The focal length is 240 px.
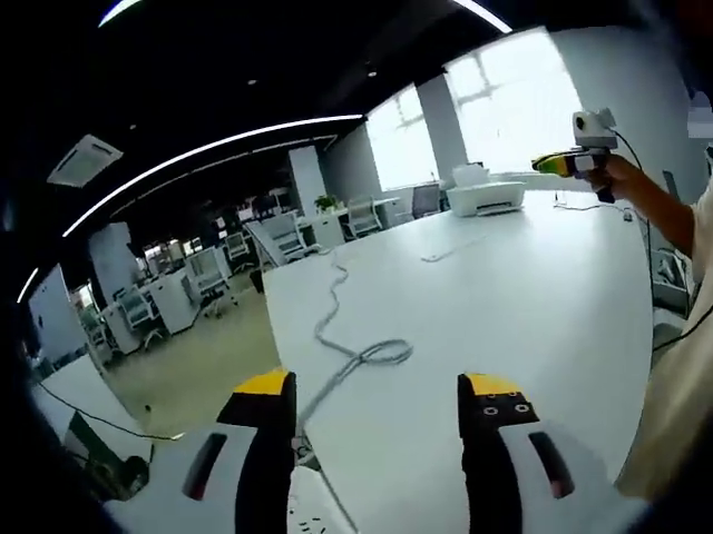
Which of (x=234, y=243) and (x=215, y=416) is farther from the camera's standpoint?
(x=234, y=243)

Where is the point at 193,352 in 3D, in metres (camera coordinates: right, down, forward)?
(-1.882, 0.895, 1.798)

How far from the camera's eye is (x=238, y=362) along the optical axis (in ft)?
5.158

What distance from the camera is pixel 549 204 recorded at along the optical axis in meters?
1.039

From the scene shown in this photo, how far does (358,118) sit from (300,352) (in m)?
4.953

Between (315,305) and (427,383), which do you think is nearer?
(427,383)

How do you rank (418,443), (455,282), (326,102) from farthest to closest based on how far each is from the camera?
(326,102)
(455,282)
(418,443)

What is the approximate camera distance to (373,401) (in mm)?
239

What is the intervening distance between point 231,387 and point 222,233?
4253 mm

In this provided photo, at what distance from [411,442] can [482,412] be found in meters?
0.154

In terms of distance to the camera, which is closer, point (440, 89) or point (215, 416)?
point (215, 416)

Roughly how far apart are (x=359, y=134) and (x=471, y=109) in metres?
2.773

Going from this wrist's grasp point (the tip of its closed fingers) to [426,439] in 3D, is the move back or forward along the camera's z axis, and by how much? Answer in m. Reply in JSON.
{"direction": "forward", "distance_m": 0.049}

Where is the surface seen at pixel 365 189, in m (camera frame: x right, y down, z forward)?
(-0.146, -1.725, 5.020)

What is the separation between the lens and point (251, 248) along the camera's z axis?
15.327 feet

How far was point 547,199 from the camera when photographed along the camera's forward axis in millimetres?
1183

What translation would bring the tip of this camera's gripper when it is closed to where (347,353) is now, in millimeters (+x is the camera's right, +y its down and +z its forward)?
(-36, 80, 211)

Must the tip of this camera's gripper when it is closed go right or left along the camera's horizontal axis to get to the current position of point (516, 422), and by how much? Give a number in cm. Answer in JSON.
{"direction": "right", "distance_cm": 5.4}

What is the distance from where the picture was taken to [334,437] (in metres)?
0.196

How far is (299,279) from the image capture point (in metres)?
0.751

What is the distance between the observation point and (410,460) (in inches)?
6.15

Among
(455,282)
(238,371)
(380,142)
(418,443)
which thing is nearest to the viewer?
(418,443)

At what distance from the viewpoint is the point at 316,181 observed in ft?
17.675

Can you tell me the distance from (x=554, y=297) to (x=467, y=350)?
0.669 feet

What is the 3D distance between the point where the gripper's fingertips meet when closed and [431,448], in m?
0.136

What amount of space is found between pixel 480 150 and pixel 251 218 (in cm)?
479.0

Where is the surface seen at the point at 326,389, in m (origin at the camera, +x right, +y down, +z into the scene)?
(-0.058, 0.158, 0.267)
